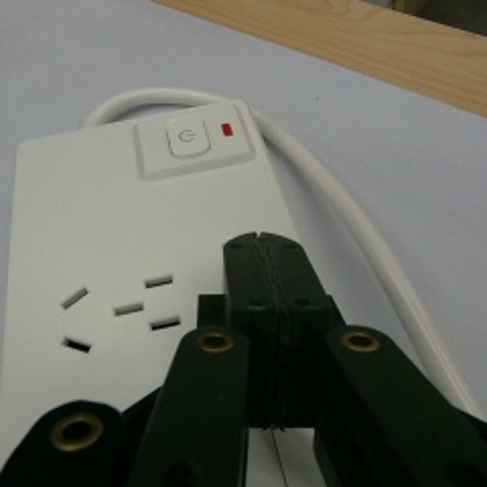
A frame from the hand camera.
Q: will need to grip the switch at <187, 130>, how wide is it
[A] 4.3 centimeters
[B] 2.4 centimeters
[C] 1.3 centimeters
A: C
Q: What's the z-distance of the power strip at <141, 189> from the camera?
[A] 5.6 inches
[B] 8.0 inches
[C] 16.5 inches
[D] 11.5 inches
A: A
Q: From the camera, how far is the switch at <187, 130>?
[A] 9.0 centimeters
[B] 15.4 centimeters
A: B
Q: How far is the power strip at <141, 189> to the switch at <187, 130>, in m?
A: 0.028 meters
